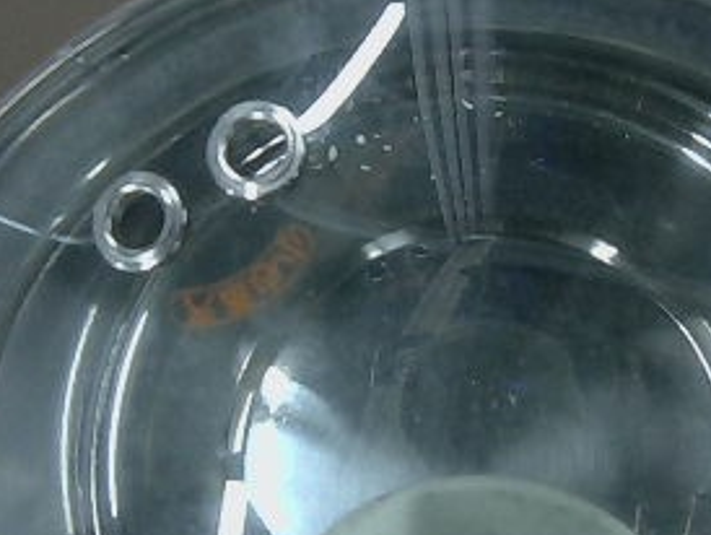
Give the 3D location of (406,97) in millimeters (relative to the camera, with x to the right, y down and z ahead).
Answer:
(9, -31, 224)

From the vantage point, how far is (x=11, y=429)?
0.230m

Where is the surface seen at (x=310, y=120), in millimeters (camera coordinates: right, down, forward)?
(-8, -26, 223)

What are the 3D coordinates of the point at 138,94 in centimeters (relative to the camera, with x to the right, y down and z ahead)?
(-3.6, -2.9, 21.3)

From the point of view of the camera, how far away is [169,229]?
226 millimetres

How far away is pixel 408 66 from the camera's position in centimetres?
21.9

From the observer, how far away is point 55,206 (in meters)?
0.218

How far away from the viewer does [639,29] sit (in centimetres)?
20.8

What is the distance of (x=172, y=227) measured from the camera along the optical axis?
0.742ft

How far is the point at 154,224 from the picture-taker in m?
0.225

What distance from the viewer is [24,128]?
21.1 centimetres

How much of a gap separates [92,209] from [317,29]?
2.00 inches

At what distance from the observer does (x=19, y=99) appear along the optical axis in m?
0.205
